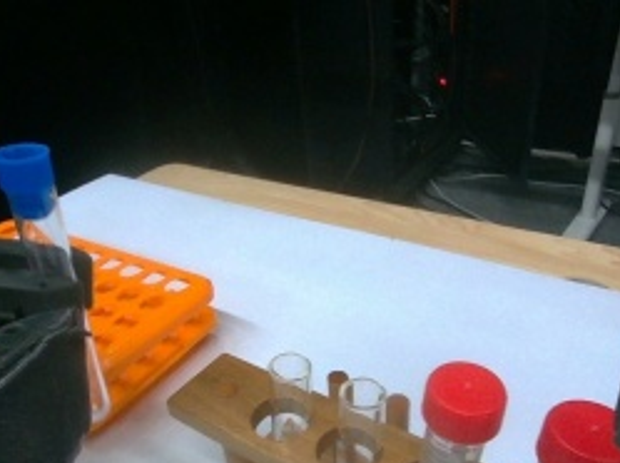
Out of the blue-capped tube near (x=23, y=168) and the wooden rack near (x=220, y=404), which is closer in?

The nearer one is the blue-capped tube.

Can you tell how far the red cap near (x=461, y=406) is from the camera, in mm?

It's roughly 135 mm from the lens.

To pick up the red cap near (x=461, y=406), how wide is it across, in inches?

Roughly 0.8 in.

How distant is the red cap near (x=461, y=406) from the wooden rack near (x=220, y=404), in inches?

4.1 in or so.

